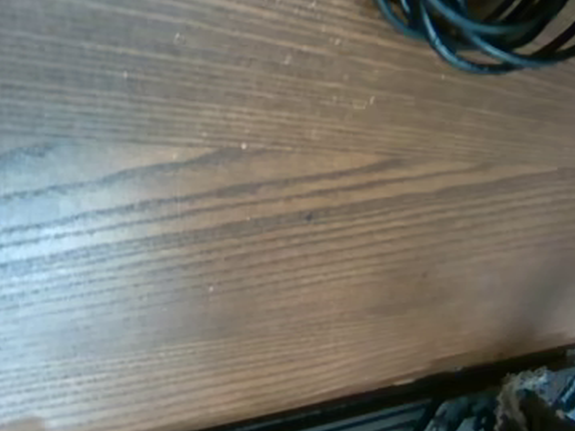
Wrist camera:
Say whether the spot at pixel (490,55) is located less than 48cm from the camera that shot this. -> Yes.
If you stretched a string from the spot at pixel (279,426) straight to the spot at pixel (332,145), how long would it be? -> That's roughly 21.5cm.
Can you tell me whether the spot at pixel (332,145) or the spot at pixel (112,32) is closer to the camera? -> That would be the spot at pixel (112,32).
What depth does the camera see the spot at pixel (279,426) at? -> Its depth is about 36.7cm.
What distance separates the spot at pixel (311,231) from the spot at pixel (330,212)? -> 1.5cm or so.
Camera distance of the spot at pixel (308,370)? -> Looks like 36.3cm.
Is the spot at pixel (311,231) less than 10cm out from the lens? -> No.
